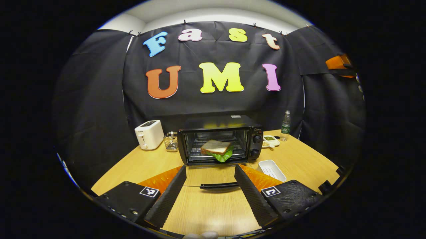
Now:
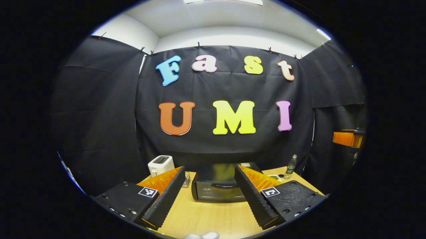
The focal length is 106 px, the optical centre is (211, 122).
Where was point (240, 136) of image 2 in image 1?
[229, 95]
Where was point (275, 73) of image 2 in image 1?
[259, 42]
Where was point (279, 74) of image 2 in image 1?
[264, 43]
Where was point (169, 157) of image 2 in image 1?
[157, 121]
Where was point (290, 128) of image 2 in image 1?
[279, 89]
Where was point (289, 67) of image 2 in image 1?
[274, 39]
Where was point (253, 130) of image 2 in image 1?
[241, 89]
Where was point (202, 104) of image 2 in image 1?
[188, 67]
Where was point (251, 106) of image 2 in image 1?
[237, 67]
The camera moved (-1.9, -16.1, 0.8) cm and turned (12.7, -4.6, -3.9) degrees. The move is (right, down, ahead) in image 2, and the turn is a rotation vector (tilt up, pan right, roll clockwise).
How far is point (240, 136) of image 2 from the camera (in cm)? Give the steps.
Same point in image 1: (229, 95)
Lens distortion: too large to triangulate
Depth by eye ≈ 73.5 cm
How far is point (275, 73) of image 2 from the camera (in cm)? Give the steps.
Same point in image 1: (259, 42)
Lens distortion: too large to triangulate
Depth by eye ≈ 73.7 cm
